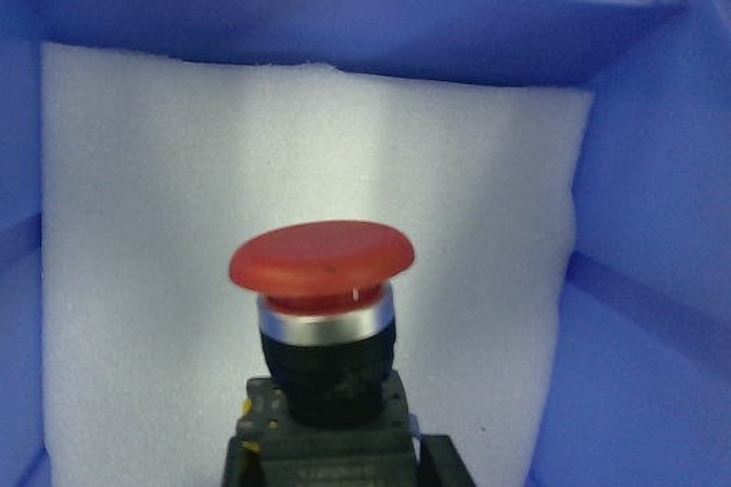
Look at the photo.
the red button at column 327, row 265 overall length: 3.9 cm
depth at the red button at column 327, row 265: 13.3 cm
